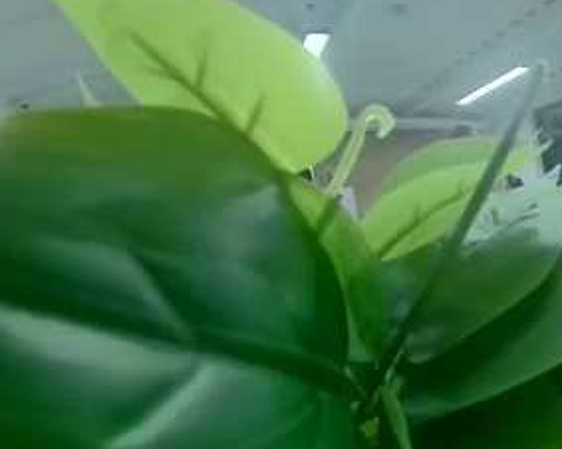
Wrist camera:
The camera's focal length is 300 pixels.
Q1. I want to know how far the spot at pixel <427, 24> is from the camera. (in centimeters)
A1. From the viewpoint of this photo, the spot at pixel <427, 24> is 247.4 centimeters away.

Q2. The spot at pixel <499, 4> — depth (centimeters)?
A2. From the viewpoint of this photo, the spot at pixel <499, 4> is 200.9 centimeters away.

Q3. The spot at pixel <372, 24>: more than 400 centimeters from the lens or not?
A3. no

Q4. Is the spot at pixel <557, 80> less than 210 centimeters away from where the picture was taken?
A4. no

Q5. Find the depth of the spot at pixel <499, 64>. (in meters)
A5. Looking through the camera, the spot at pixel <499, 64> is about 3.033 meters away.

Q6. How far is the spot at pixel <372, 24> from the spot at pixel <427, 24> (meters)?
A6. The actual distance between the spot at pixel <372, 24> and the spot at pixel <427, 24> is close to 0.575 meters.

